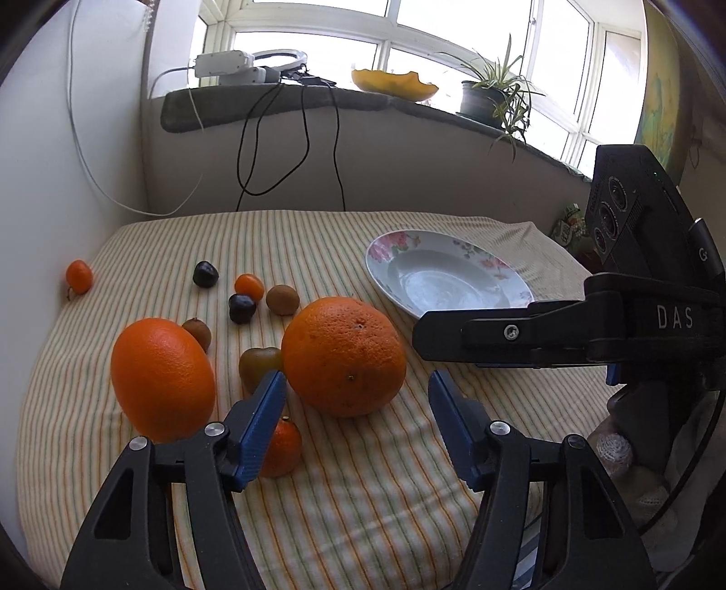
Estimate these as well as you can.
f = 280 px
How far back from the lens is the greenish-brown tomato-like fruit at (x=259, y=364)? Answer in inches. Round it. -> roughly 6 inches
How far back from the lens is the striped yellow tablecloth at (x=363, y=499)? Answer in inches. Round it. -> roughly 5 inches
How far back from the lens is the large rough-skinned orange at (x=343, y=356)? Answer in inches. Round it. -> roughly 5 inches
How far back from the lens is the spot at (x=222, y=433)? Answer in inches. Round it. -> roughly 3 inches
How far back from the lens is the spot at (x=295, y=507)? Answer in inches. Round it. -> roughly 5 inches
